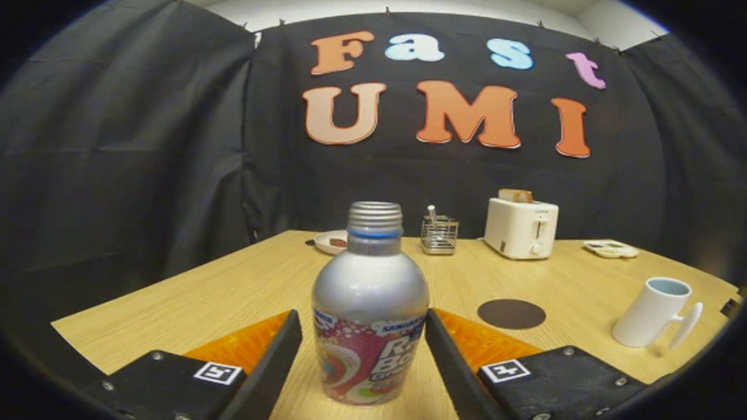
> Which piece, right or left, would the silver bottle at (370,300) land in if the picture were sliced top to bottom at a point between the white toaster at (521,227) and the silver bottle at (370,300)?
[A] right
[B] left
[B] left
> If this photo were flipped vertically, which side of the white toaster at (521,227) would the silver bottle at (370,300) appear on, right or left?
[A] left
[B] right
[A] left
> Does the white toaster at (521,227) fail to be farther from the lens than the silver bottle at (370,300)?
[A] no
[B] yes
[A] no
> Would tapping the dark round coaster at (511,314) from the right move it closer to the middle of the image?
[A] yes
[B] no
[A] yes
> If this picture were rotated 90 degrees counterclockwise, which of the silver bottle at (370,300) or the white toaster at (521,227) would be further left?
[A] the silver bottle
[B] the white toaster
[B] the white toaster
